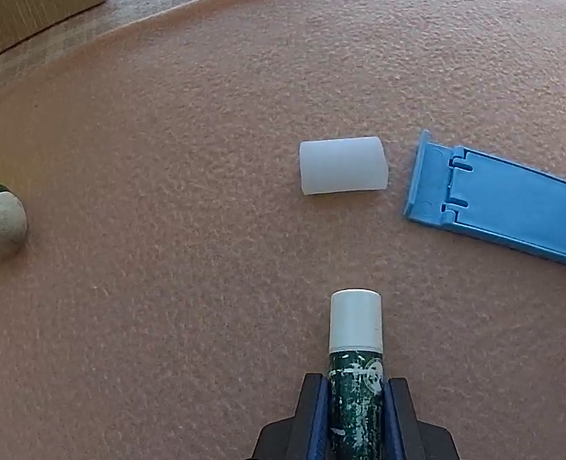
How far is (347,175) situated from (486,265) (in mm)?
58

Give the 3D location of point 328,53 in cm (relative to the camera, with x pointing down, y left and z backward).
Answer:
(-8.2, -1.9, -18.9)

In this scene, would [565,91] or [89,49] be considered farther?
[89,49]

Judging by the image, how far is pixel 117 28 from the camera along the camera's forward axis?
0.698 feet

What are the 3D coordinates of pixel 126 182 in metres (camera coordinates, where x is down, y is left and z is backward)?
(-0.020, 0.064, -0.166)

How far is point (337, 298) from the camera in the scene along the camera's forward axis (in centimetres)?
12.7

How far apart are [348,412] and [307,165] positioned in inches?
3.28

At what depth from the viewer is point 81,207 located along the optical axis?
163mm

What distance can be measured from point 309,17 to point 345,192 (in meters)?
0.109

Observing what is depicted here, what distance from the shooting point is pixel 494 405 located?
115 millimetres

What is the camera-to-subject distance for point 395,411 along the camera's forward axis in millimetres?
95

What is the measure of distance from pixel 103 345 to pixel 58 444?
40 millimetres

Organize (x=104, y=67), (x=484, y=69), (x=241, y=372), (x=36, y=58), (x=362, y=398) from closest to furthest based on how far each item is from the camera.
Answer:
(x=362, y=398) < (x=241, y=372) < (x=484, y=69) < (x=104, y=67) < (x=36, y=58)

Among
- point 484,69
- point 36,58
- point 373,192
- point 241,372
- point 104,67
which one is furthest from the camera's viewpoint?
point 36,58

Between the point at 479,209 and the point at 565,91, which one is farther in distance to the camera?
the point at 565,91

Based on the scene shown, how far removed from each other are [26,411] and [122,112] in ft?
0.429

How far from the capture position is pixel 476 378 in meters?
0.119

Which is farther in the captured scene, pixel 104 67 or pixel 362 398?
pixel 104 67

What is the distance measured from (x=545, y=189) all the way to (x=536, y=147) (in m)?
0.025

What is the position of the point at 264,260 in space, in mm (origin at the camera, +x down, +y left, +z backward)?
(10, 6, -145)

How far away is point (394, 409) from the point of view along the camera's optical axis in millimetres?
97

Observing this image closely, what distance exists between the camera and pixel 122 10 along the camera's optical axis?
0.233m

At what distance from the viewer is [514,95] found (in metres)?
0.171
